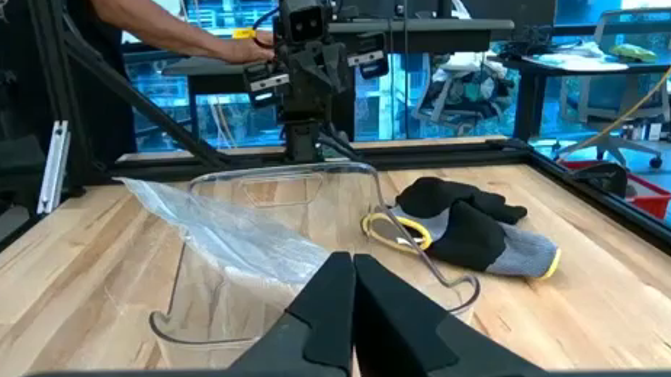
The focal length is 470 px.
In terms of depth, which comes first from the camera: the spot at <584, 332> or the spot at <661, 258>?
the spot at <584, 332>
What depth would a depth sensor at the camera report for the spot at <430, 32>?
1.045 m
Checking: how far is the spot at <160, 138> from my camera right now?
0.901 m
